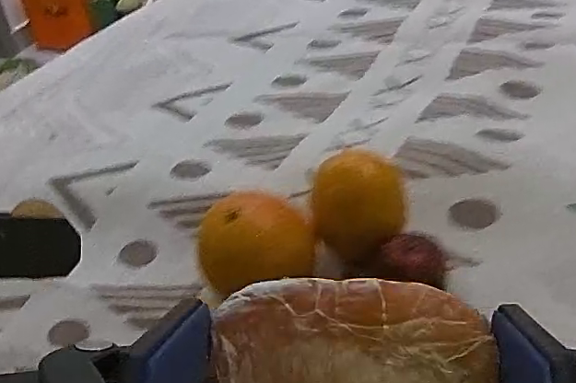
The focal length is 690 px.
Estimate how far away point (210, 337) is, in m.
0.129
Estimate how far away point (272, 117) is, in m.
0.339
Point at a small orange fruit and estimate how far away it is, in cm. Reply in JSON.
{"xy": [253, 237], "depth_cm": 22.1}
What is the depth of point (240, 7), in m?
0.490
